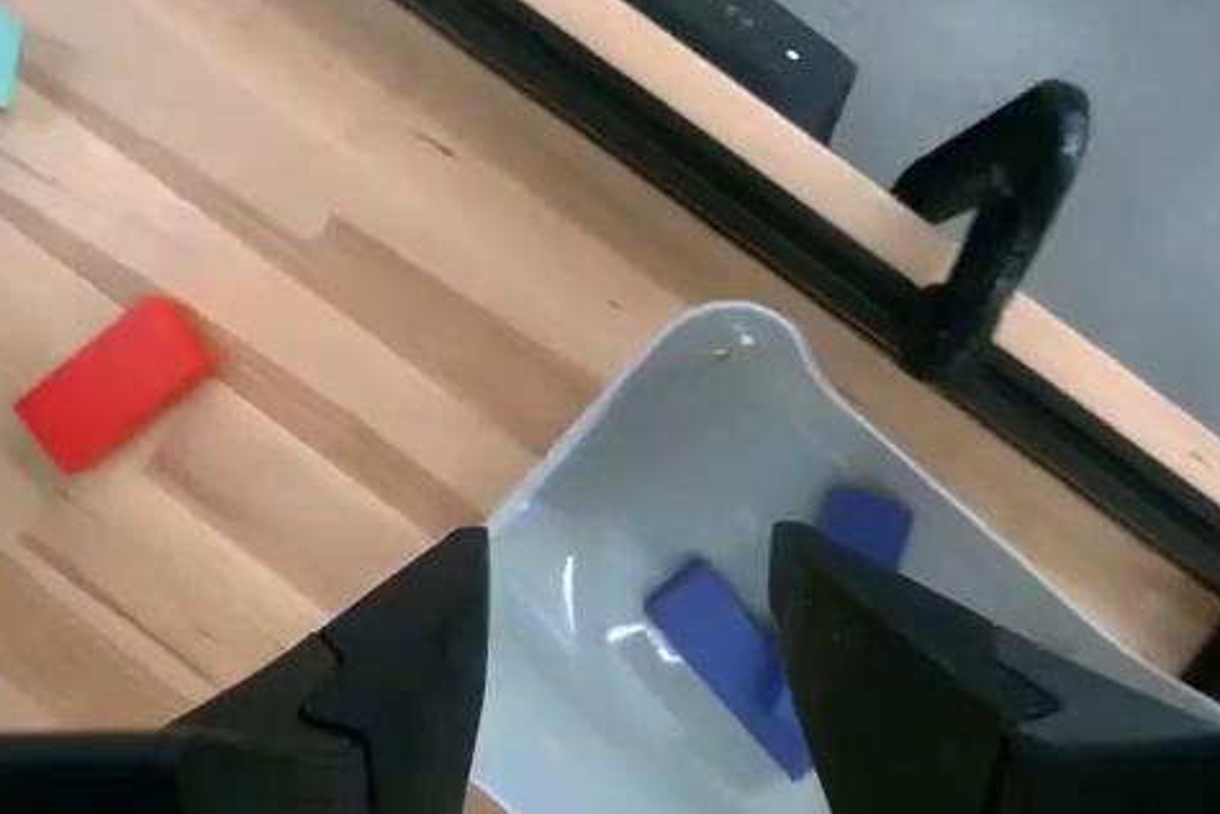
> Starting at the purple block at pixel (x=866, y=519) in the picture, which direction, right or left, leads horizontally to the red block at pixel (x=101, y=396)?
left
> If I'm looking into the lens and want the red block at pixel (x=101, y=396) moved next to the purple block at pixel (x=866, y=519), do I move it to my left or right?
left
